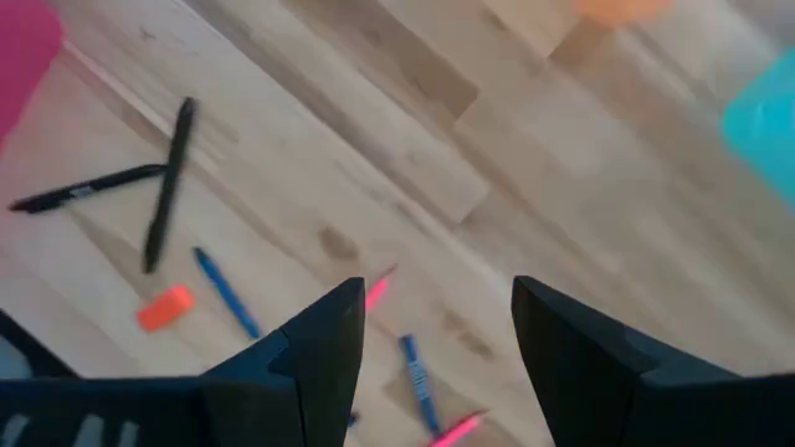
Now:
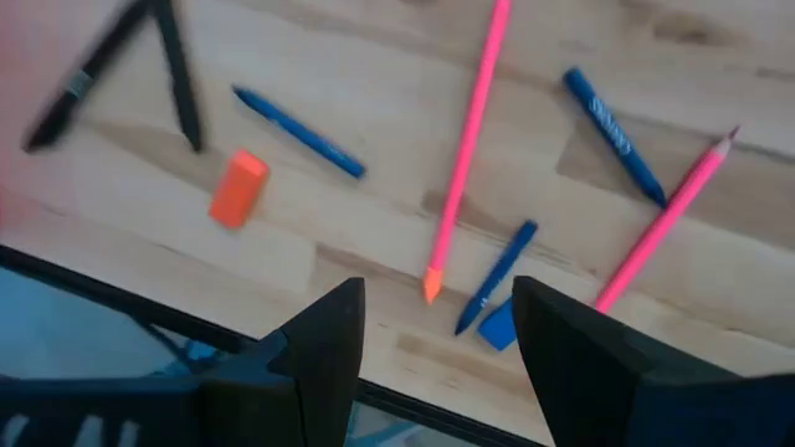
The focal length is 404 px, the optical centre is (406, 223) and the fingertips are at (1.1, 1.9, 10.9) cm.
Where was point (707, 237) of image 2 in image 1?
out of view
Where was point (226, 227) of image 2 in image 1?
[143, 328]
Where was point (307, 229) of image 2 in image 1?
[204, 353]
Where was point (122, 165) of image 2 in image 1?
[83, 251]
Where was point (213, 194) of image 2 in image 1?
[145, 302]
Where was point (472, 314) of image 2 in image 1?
out of view
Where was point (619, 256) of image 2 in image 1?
out of view
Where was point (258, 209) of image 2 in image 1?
[174, 326]
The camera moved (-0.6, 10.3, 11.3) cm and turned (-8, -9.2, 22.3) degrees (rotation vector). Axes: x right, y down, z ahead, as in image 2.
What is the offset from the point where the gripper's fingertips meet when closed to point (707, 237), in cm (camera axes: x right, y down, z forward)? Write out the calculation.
Match in image 1: out of view, so can't triangulate
Depth ~ 21.3 cm
Right of the camera ~ 16.1 cm
Down from the camera ~ 0.8 cm
From the fingertips = (right, down, depth) - fingertips = (16.1, 0.8, 21.3) - (1.1, 1.9, 10.9) = (15.0, -1.1, 10.4) cm
Is that point where the fingertips would close? no
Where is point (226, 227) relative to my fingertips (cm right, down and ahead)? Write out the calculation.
Match in image 1: (143, 328)
Lens distortion: small
Corrected for the turn = (143, 328) rotated by (8, 9.2, -22.3) degrees = (275, 335)
Parallax in y = 335 - 227 = 108 px
Pixels from centre = 335 - 223 = 112 px
Depth = (focal length * move down - pixels from centre * move ahead) / parallax = (404 * 10.3 - 112 * 11.3) / 108 = (4161.2 - 1265.6) / 108 = 2895.6 / 108 = 26.8 cm
Right of the camera = (x - centre x) * depth / focal length = (226 - 406) * 26.8 / 404 = -11.9 cm
Down from the camera = (y - centre y) * depth / focal length = (227 - 223) * 26.8 / 404 = 0.3 cm
From the fingertips = (right, down, depth) - fingertips = (-11.9, 0.3, 26.8) - (1.1, 1.9, 10.9) = (-13.0, -1.6, 15.9) cm
Is that point where the fingertips would close? no
